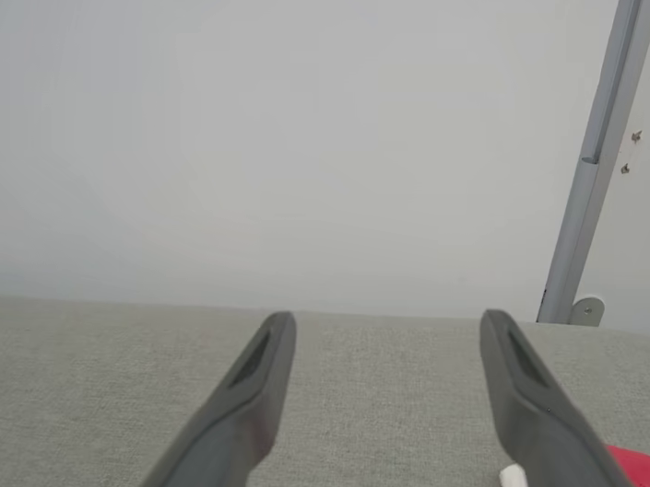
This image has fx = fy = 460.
Camera distance of the surface at (431, 360), in meters?

0.330 meters

distance camera the slim grey metal post located at (600, 146)
(in meters)

0.493 meters

What's the distance from my viewpoint to the surface at (433, 148), in meters?

0.481 meters

